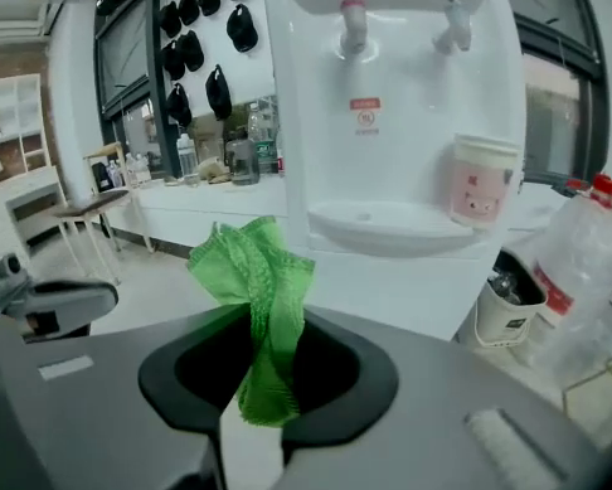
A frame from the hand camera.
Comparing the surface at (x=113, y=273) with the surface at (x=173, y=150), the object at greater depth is the surface at (x=173, y=150).
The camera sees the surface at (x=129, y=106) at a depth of 0.797 m.
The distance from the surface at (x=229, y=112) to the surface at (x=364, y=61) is 0.890 m.
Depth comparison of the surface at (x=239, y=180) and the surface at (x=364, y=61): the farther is the surface at (x=239, y=180).
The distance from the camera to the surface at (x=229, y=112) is 0.766 m.
